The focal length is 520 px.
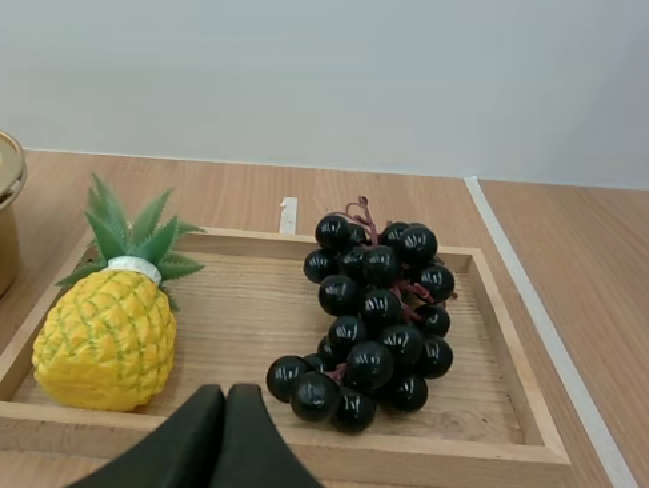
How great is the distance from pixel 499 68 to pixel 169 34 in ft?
0.88

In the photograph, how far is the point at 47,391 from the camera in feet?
0.69

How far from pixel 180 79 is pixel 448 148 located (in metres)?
0.24

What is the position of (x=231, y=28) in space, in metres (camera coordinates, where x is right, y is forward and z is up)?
(-0.075, 0.413, 0.171)

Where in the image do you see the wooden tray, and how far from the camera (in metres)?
(457, 454), 0.218 metres

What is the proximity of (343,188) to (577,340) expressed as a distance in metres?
0.22

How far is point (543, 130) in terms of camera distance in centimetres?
46.4

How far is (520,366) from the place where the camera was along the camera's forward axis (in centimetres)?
26.5

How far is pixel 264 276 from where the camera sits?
329mm

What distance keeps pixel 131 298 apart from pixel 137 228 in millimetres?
69

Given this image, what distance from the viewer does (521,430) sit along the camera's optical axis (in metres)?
0.25

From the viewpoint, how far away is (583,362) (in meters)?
0.30

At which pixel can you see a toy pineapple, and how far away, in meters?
[107,339], 0.202 meters

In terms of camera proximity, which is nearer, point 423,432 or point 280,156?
point 423,432

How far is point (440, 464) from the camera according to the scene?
0.22 metres

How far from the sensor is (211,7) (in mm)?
404

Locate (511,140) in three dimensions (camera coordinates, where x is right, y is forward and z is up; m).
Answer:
(0.163, 0.469, 0.091)

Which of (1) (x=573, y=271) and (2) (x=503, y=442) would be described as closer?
(2) (x=503, y=442)
